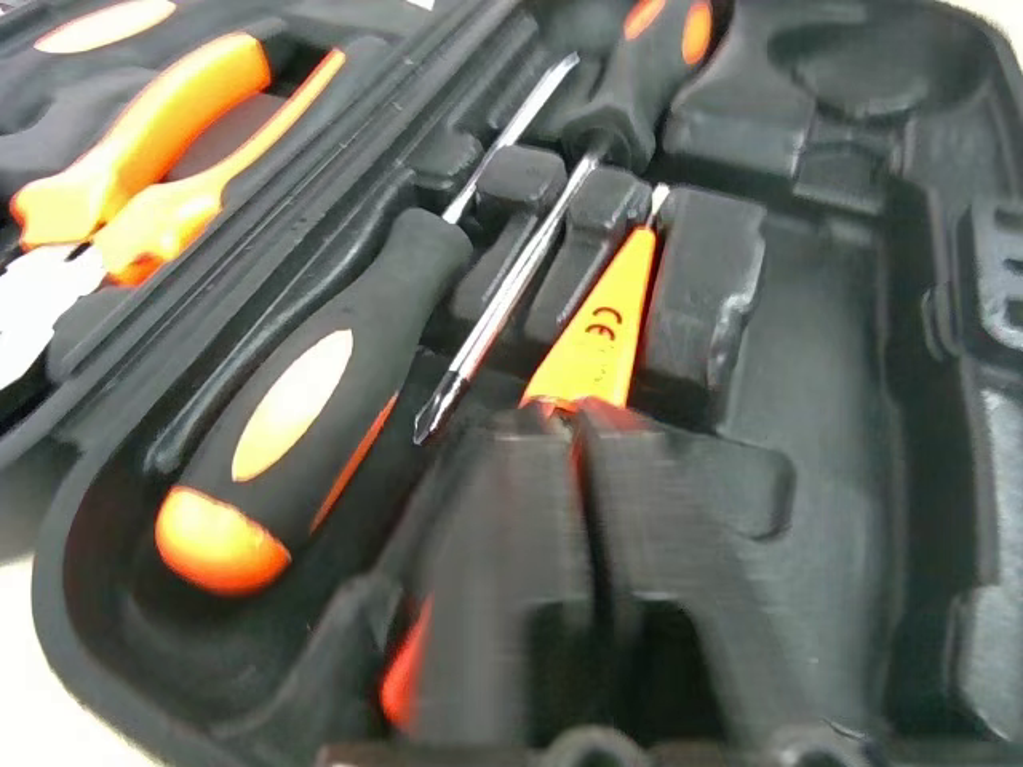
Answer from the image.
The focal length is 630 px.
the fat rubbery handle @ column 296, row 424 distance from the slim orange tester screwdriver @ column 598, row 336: 5.2 cm
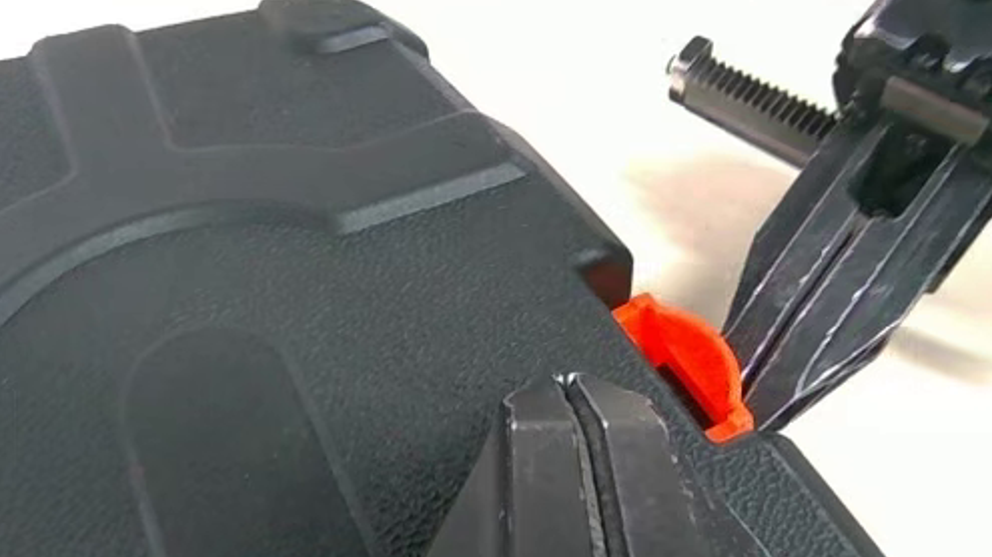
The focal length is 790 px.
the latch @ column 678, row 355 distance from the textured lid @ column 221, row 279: 6.9 cm
